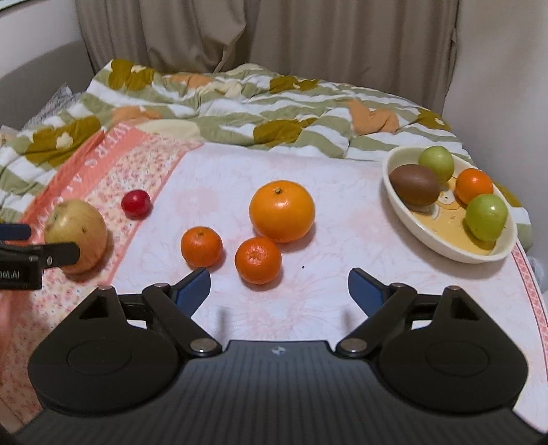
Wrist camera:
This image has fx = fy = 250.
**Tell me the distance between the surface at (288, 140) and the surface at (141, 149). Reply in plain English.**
It's about 419 millimeters.

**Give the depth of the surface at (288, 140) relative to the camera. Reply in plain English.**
681 millimeters, roughly.

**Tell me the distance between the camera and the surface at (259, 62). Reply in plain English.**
1225 millimeters.

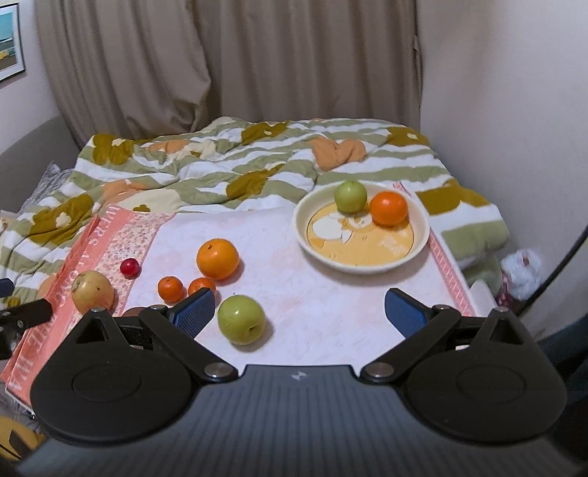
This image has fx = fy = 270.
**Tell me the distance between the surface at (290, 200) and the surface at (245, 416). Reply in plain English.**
It's about 730 millimeters.

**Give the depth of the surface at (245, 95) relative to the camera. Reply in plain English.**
1370 millimeters, roughly.

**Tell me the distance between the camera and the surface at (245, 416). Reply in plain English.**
43 millimeters.

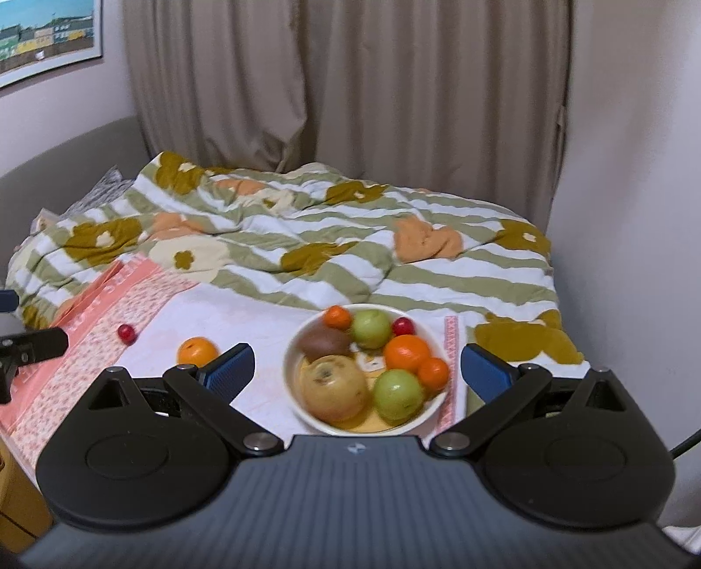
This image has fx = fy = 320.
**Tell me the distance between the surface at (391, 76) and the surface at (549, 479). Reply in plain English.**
It's about 1445 millimeters.

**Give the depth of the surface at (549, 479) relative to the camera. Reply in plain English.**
40 millimeters, roughly.

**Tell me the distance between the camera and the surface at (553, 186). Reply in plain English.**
1152 millimeters.

